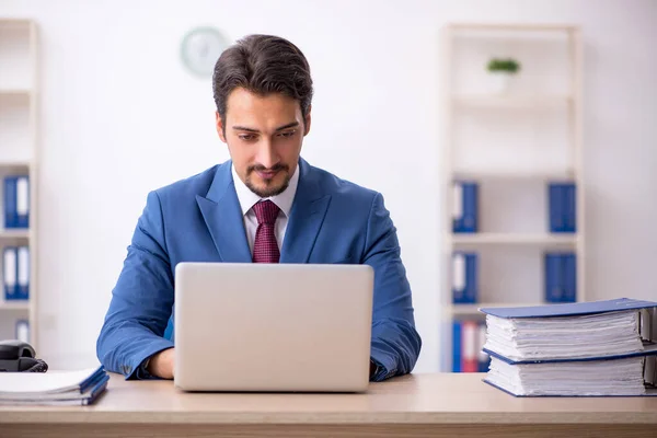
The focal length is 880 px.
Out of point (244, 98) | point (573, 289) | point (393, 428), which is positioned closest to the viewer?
point (393, 428)

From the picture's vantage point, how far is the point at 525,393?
1.58m

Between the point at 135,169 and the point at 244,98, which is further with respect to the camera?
the point at 135,169

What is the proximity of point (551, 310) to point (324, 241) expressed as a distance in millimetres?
685

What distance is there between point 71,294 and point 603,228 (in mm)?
3000

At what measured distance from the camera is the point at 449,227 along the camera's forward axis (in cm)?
466

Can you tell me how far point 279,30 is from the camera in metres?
4.80

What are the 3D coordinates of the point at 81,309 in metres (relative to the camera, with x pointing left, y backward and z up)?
(1.34, -4.75, -0.49)

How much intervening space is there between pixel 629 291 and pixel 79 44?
11.1 ft

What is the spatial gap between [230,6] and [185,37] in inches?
11.9

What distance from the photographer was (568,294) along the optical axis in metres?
4.73

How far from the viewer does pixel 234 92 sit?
80.9 inches

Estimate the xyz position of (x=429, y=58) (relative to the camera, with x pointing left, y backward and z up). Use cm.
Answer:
(-56, -488, 89)

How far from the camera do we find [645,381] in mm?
1675

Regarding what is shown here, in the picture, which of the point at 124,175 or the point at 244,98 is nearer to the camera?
the point at 244,98

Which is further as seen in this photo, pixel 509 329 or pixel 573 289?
pixel 573 289

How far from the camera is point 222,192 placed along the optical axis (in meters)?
2.17

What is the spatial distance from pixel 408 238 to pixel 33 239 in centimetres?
199

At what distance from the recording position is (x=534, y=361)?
61.8 inches

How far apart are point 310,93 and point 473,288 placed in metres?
2.74

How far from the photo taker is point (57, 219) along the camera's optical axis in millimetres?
4742

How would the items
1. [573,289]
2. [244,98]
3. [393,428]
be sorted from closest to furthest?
[393,428]
[244,98]
[573,289]

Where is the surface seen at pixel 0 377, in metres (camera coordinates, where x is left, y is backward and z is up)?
(0.58, -1.55, -0.28)
